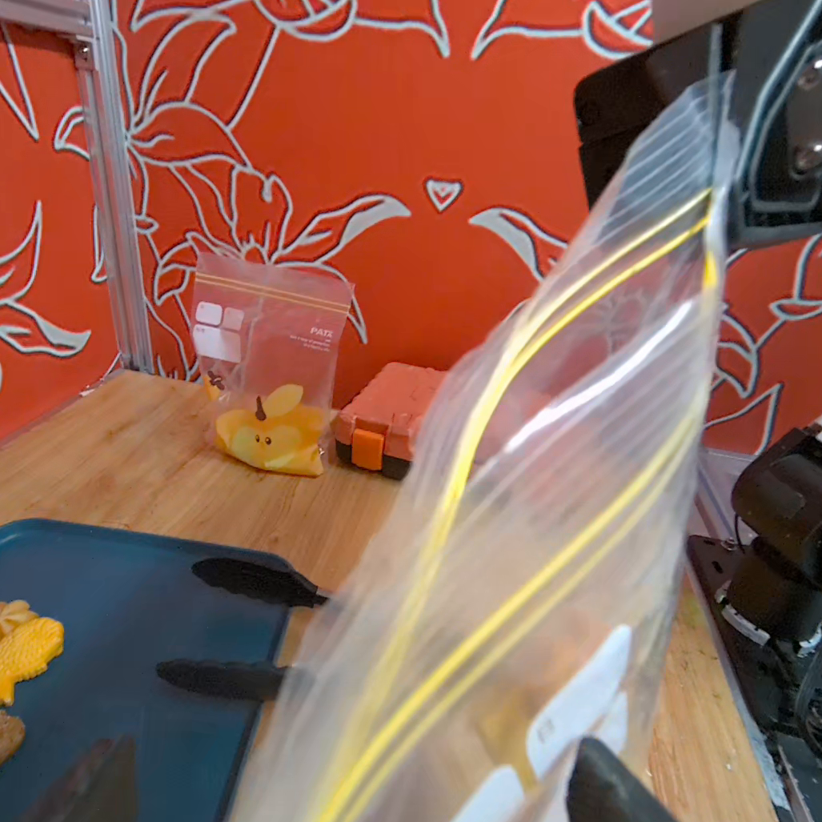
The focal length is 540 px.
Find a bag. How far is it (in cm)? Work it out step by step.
Position in the image: (268, 323)
Endpoints: (244, 461), (276, 267)
Apparent size = √((276 − 244)² + (461 − 267)²) = 197 px
Physical size ≈ 19.0 cm
Distance = focal length × physical size ÷ apparent size = 540 × 19.0 ÷ 197 = 52.1 cm
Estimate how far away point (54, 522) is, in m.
0.469
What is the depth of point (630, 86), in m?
0.196
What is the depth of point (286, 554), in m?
0.475
